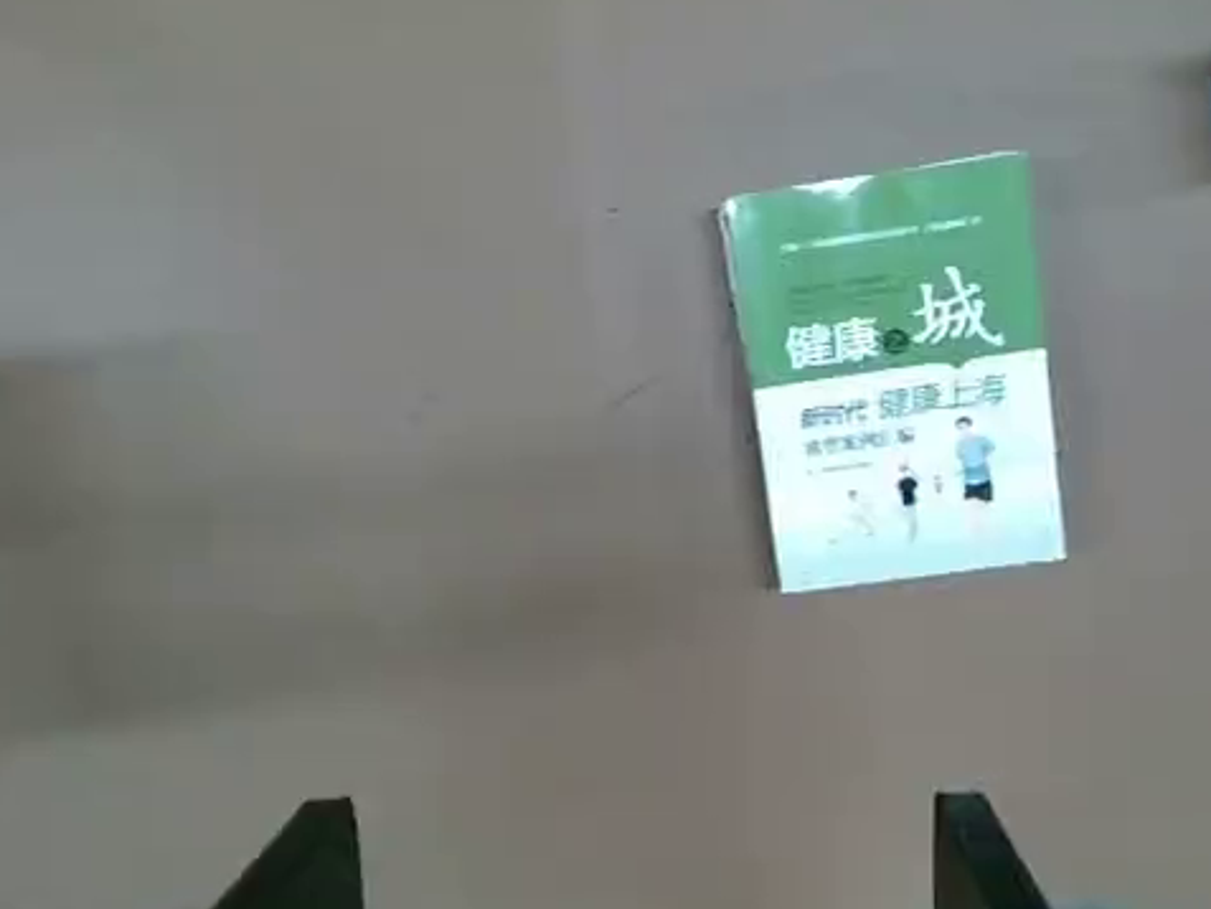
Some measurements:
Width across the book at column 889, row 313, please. Roughly 17.5cm.
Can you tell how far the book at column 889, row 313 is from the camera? Its depth is about 57.4cm.
